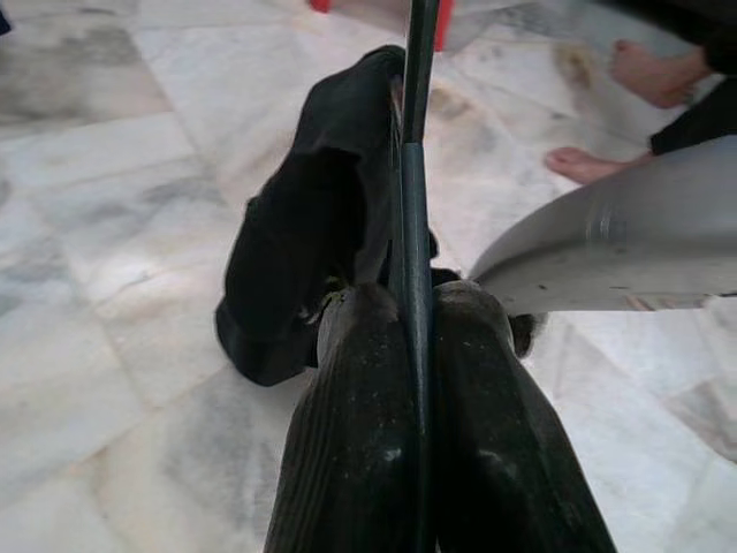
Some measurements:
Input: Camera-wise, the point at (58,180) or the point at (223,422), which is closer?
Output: The point at (223,422) is the nearer one.
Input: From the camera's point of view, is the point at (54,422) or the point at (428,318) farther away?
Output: The point at (54,422) is farther.
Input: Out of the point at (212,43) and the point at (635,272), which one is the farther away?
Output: It would be the point at (212,43).
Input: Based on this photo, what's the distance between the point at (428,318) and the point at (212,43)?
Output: Straight line: 112.1 cm.
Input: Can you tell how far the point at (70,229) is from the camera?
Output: About 79.7 cm.
